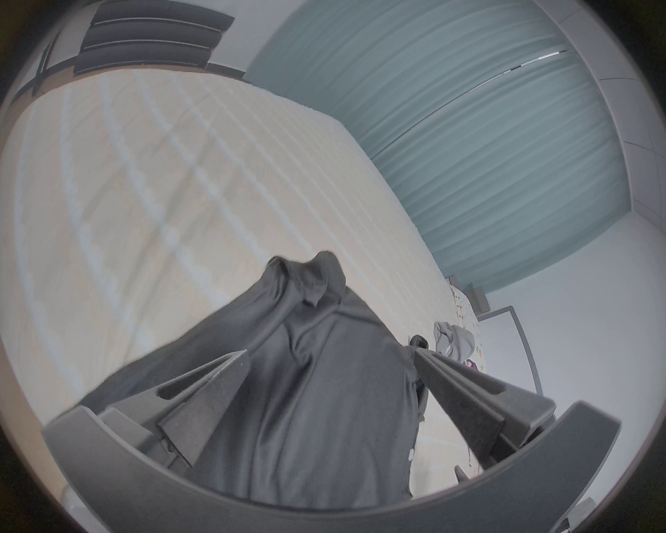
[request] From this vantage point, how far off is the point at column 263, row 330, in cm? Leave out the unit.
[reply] 17.4
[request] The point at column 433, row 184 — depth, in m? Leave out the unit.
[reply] 1.231
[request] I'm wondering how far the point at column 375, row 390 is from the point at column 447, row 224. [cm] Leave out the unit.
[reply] 152.5
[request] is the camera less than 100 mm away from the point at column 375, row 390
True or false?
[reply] false
